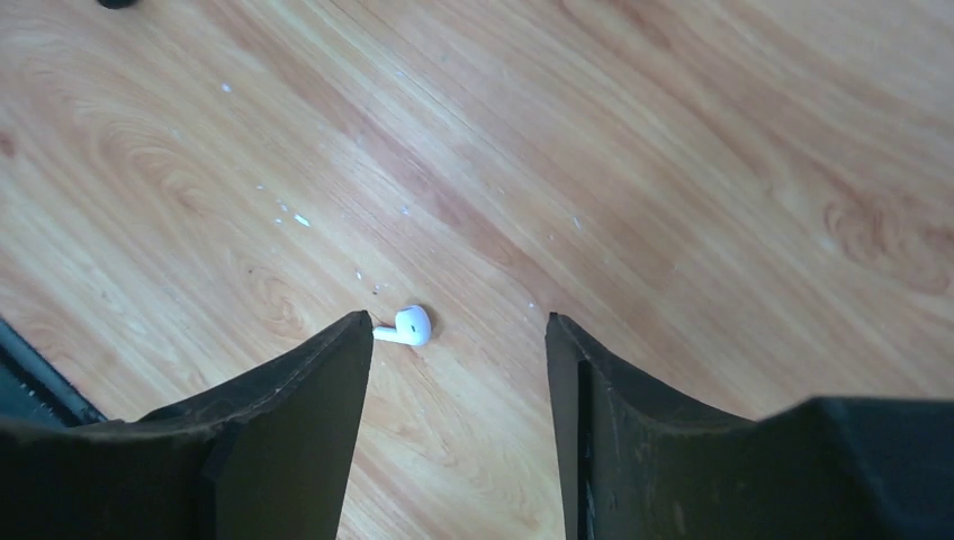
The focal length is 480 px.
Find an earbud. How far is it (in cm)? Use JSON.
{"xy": [408, 332], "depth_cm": 21.9}
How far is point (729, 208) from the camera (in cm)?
17.7
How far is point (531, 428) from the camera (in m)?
0.224
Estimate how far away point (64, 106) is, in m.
0.257
